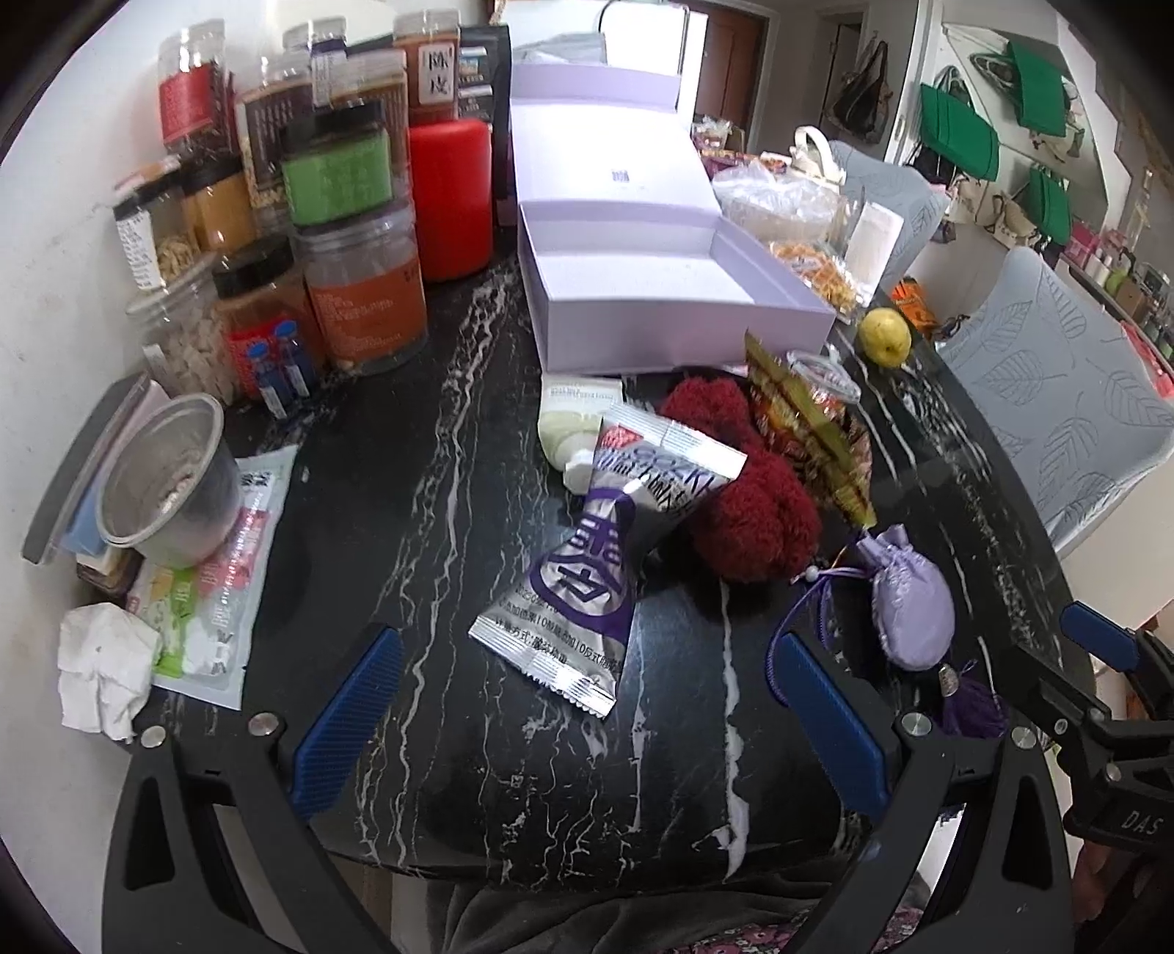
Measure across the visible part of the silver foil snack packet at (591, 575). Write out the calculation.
Physical size ≈ 12.4 cm
Edge pixels: (535, 680), (675, 422)
Apparent size = √((675 − 535)² + (680 − 422)²) = 294 px
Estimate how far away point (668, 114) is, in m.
0.43
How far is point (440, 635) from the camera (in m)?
0.18
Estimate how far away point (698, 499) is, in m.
0.18
